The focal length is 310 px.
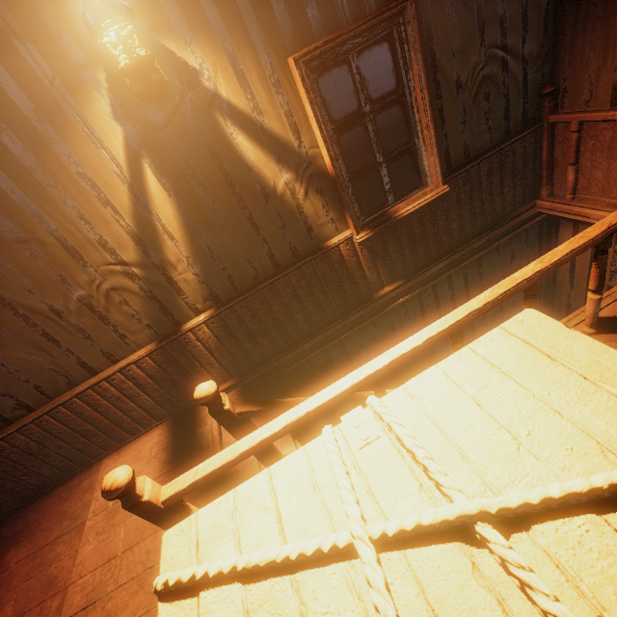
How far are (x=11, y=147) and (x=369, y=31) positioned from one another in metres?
2.65

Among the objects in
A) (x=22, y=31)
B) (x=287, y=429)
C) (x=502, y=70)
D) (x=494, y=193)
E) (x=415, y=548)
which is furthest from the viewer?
(x=494, y=193)

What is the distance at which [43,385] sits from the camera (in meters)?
2.82

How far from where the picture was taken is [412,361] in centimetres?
421

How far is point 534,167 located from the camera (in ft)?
11.2

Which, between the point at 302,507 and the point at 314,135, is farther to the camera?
the point at 314,135

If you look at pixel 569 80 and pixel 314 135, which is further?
pixel 569 80

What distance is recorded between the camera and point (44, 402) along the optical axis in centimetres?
289

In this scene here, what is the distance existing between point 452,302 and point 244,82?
11.0 feet

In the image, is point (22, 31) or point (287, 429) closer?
point (287, 429)

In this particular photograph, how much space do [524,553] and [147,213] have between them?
287cm

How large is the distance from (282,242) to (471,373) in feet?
6.70

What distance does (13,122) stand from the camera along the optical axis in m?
1.98

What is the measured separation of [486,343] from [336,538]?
1.05 meters

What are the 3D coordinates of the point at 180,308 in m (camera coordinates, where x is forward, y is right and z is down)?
(2.90, -1.20, 0.00)

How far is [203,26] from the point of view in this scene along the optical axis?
80.9 inches

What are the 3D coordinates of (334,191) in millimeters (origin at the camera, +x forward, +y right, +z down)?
(2852, 236, -1083)

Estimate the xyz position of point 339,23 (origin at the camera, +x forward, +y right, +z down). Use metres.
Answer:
(2.29, 0.23, -2.11)

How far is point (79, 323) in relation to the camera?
267cm

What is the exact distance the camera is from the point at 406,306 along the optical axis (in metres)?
3.80

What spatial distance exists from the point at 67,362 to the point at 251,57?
295 centimetres

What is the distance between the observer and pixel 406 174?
3.66 m

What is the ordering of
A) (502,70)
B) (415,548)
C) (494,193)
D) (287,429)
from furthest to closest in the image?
(494,193) → (502,70) → (287,429) → (415,548)
